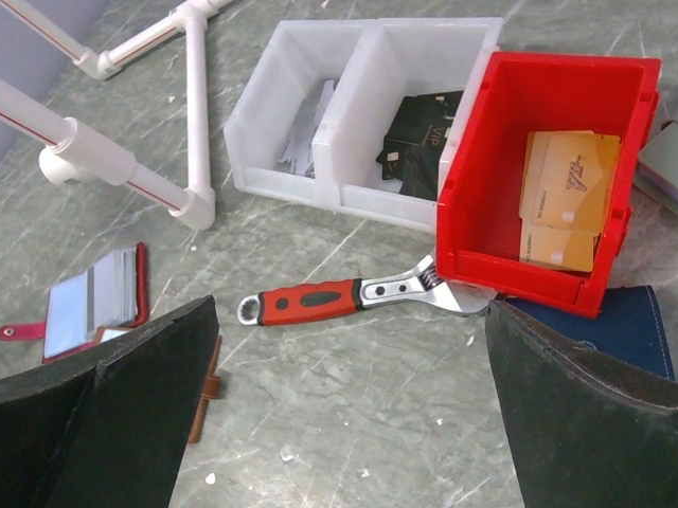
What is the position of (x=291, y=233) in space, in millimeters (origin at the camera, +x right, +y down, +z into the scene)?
(-48, -21, 484)

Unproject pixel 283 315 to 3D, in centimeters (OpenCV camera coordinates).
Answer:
(-5.1, 5.8, 43.3)

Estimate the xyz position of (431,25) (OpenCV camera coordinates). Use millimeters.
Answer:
(83, -203, 402)

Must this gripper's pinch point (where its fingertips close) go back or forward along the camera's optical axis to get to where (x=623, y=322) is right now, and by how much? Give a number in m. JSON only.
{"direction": "forward", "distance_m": 0.152}

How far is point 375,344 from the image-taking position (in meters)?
0.399

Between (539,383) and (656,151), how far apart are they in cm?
31.3

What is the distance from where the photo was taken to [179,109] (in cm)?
64.6

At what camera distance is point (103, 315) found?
0.534 m

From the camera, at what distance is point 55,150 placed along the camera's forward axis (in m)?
0.377

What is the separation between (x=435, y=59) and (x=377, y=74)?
6.0cm

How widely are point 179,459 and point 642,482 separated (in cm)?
10.7

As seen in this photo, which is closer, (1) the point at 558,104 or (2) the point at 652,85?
(2) the point at 652,85

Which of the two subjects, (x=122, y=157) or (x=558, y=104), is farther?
(x=122, y=157)

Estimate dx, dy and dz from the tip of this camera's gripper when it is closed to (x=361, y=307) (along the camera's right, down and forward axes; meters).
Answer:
(0.017, 0.029, 0.257)

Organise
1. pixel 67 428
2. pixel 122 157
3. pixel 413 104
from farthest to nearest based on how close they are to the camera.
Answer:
pixel 413 104 > pixel 122 157 > pixel 67 428

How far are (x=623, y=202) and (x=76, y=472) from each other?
305 millimetres

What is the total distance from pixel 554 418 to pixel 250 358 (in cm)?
38.6

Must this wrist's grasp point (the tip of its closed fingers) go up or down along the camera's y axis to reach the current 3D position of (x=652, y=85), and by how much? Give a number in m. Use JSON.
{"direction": "up", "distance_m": 0.133}

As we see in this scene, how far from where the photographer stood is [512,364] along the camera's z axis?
119 mm

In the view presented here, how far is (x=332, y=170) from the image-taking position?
40.9 centimetres

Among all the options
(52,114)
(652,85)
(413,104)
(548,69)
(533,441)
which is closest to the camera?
(533,441)

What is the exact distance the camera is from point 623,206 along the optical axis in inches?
10.86

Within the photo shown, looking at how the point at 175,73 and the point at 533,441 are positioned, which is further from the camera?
the point at 175,73

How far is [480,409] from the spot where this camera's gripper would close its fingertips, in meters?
0.242

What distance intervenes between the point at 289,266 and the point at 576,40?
1.161ft

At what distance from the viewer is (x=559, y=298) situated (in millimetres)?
314

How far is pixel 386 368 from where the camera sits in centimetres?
38.8
